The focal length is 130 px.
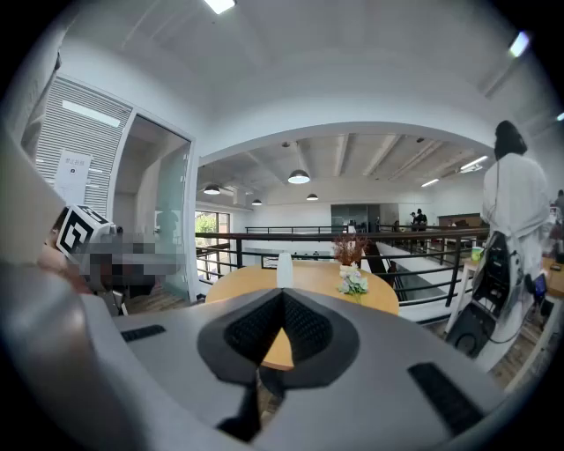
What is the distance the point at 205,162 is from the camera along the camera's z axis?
5.732ft

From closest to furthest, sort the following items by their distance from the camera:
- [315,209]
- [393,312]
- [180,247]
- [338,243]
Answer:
[393,312] < [338,243] < [180,247] < [315,209]

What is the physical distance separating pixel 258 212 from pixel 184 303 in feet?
18.275

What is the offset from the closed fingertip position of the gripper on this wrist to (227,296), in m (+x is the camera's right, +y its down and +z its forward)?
(-0.250, 0.288, 0.431)

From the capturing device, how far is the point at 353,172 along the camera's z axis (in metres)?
4.981

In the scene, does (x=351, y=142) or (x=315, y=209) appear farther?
(x=315, y=209)

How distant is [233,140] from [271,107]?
63.9 centimetres

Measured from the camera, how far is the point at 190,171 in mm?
1472

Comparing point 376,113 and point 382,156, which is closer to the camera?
point 376,113

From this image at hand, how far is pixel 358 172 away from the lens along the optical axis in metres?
4.926

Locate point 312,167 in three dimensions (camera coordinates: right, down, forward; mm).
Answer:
(1127, -2150, 4915)

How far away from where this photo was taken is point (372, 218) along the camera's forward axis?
5250 millimetres

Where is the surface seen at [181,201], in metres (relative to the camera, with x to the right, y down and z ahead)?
(-1.314, -0.272, 1.439)

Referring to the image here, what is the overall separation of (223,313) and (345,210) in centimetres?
637.8

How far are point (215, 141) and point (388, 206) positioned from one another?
639.1cm

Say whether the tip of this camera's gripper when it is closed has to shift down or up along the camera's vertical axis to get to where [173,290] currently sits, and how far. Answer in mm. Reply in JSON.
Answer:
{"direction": "down", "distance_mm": 941}

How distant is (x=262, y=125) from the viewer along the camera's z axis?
4.389 ft

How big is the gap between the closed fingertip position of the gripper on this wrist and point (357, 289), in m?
0.581

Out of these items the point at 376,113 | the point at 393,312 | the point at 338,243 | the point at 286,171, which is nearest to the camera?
the point at 393,312

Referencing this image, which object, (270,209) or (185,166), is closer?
(185,166)

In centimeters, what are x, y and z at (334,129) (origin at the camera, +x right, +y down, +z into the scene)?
(53.3, -97.4, 117.6)

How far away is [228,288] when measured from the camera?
2.029 feet

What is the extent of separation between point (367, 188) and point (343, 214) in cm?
157.4

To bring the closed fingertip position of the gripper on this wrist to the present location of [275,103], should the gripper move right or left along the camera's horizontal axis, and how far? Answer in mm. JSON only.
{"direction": "left", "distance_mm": 95}

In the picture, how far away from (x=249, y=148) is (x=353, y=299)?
5.932 ft

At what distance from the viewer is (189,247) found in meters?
1.464

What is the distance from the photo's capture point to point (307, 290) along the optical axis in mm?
601
